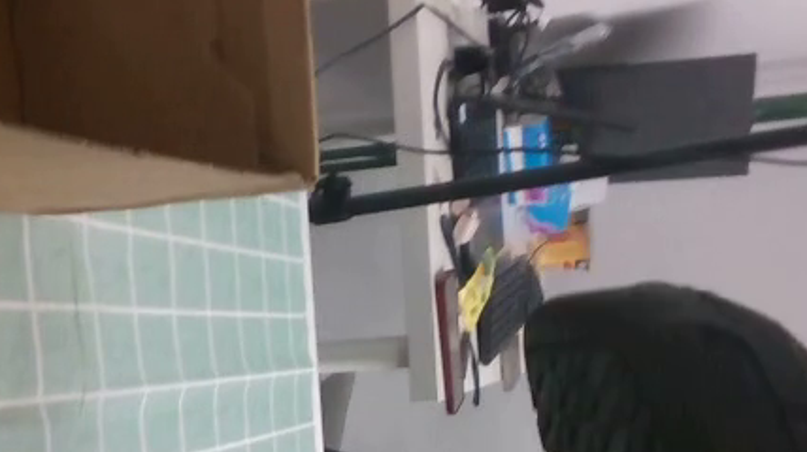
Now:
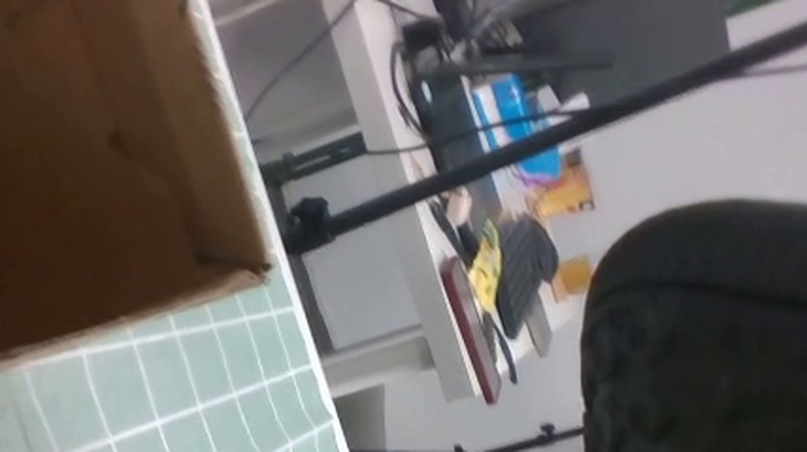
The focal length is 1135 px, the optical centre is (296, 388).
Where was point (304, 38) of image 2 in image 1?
[364, 33]
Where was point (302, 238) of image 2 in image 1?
[322, 210]
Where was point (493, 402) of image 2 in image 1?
[452, 413]
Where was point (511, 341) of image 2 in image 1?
[483, 366]
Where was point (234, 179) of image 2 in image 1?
[309, 99]
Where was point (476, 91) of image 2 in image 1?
[507, 128]
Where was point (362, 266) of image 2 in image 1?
[359, 272]
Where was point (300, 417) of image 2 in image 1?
[287, 355]
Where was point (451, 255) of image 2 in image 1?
[448, 268]
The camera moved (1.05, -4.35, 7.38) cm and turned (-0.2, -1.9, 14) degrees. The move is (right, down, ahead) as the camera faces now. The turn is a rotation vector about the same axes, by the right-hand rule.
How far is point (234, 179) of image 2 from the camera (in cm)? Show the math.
Same point in image 1: (309, 99)
Lens distortion: small
Without the rotation = (309, 99) rotated by (0.2, 1.9, -14) degrees = (275, 96)
Disparity in y = 96 - 179 = -83 px
Pixels from centre = 96 - 388 = -292 px
Depth = (focal length · move down - pixels from centre · move ahead) / disparity = (1135 · (-4.35) - (-292) · 7.38) / (-83) = (-4937.25 - (-2154.96)) / (-83) = -2782.29 / (-83) = 33.5 cm
